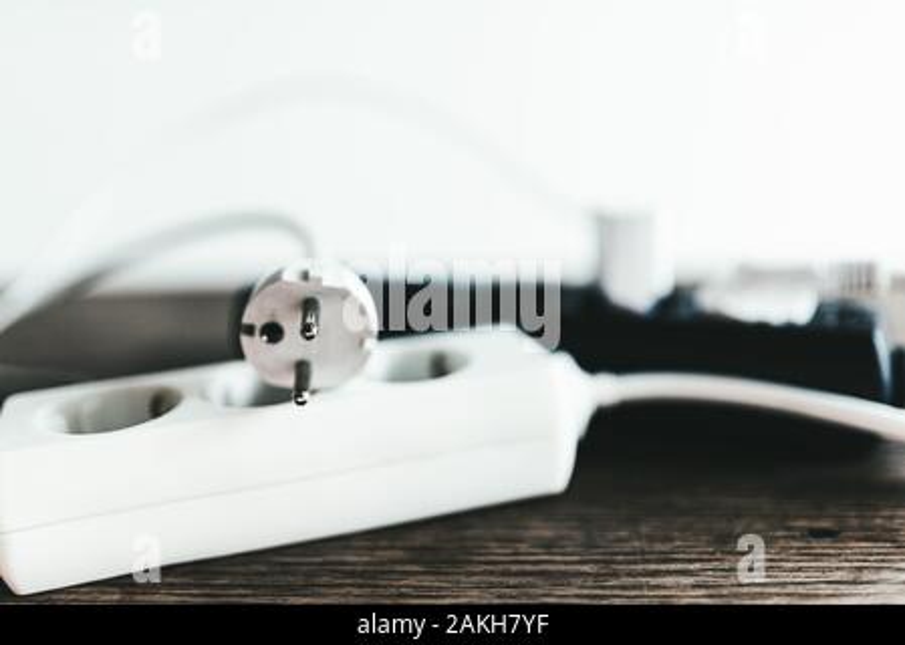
(1) What is the direct line distance between the surface at 351,456 and the socket hole near 117,410, in cm?
Solution: 7.5 centimetres
(2) distance from camera to the white electrical plug near 309,327, in cm?
Solution: Somewhere near 39.3 centimetres.
(3) Which one is less deep in the scene, the socket hole near 117,410 or the surface at 484,317?
Solution: The socket hole near 117,410 sits closer.
(4) Depth estimate for the surface at 29,543, please. In cm, please.
Solution: It's about 37.9 centimetres away.
(5) 70 centimetres — is the surface at 244,519 closer than that to the camera?
Solution: Yes.
(6) How far from the camera would you say the surface at 351,456 is, in cm?
Solution: Its depth is about 40.5 centimetres.
(7) What's the spatial distance between the surface at 29,543 and the white electrical plug near 309,327, in cm?
Solution: Just about 9.2 centimetres.
(8) What's the 3D distance the surface at 484,317 to the surface at 244,519, in cm?
Solution: Estimated: 14.4 centimetres.
